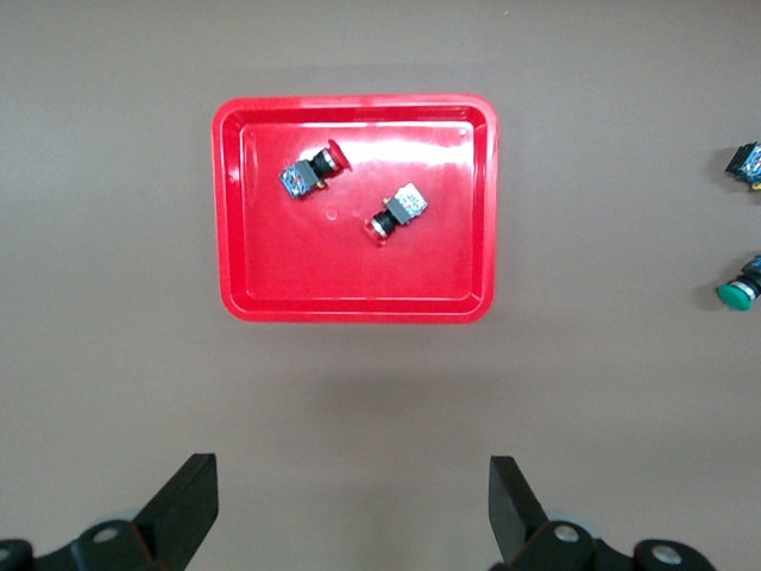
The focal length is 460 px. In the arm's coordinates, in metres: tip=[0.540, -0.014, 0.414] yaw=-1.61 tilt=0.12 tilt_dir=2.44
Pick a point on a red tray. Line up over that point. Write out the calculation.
Red tray: at (300, 261)
Going straight down, the gripper lands at: (400, 280)
Gap right in the picture ≈ -0.125 m
Gap up in the picture ≈ 0.026 m
Picture right, in the arm's axes = (cos(yaw), sin(yaw)) = (cos(-1.61), sin(-1.61)) = (-0.039, -0.999)
Picture up, in the arm's axes = (-sin(yaw), cos(yaw)) = (0.999, -0.039)
Move = gap right × picture right + gap up × picture up = -0.125 × (-0.039, -0.999) + 0.026 × (0.999, -0.039) = (0.031, 0.124) m
Target = tip + move = (0.540, -0.014) + (0.031, 0.124) = (0.571, 0.110) m
Length of the move = √(0.031² + 0.124²) = 0.128 m
Lined up to begin with (within 0.02 m)? 0.128 ≥ 0.02, so no
